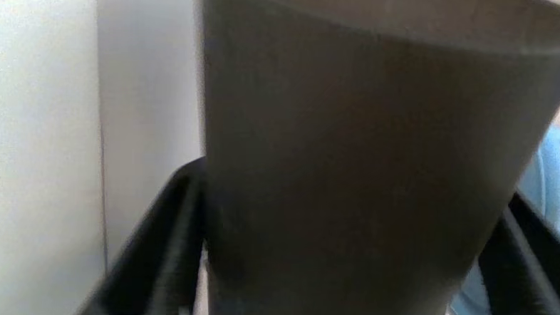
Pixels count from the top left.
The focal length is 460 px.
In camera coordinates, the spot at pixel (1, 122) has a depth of eighty-six millimetres.
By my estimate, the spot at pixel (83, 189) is one hundred four millimetres from the camera.
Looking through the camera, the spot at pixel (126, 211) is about one hundred eighteen millimetres away.
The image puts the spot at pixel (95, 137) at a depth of one hundred one millimetres.
